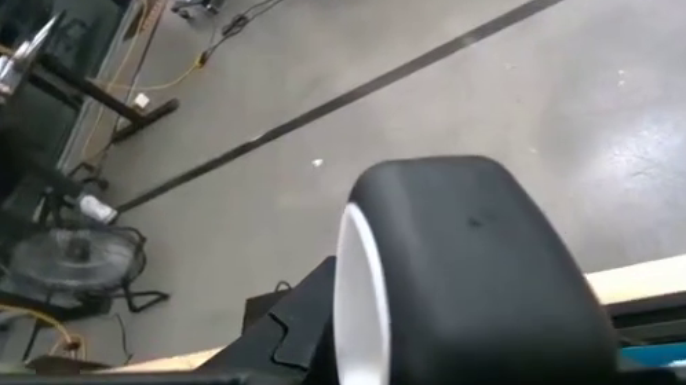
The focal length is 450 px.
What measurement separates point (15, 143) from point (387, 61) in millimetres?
2111

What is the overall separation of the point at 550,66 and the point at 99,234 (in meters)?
2.113

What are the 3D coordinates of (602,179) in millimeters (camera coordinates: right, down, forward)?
(656, -33, 1109)

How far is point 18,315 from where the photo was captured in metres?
2.832

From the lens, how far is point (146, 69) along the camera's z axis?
12.180 ft

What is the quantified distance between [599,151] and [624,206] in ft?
0.562

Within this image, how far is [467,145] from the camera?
1422mm

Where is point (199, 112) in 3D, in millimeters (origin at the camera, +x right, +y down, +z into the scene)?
(-883, -495, 2773)

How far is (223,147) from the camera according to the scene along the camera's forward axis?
2391mm

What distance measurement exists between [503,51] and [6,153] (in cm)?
260.4

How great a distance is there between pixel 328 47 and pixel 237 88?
2.208ft

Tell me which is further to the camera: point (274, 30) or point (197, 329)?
point (274, 30)

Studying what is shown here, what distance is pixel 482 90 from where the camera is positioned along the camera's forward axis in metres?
1.494

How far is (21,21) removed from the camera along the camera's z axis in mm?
3655

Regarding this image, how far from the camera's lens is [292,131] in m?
2.075

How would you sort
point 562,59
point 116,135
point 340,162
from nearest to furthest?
point 562,59 → point 340,162 → point 116,135

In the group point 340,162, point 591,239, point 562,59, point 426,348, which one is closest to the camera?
point 426,348

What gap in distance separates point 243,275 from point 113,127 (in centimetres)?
236.6

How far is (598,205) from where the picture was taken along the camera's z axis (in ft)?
3.553

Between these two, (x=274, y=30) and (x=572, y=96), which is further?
(x=274, y=30)

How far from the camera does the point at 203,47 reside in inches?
125.87

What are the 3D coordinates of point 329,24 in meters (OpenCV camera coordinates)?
(-0.066, -0.878, 2.338)

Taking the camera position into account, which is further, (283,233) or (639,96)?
(283,233)
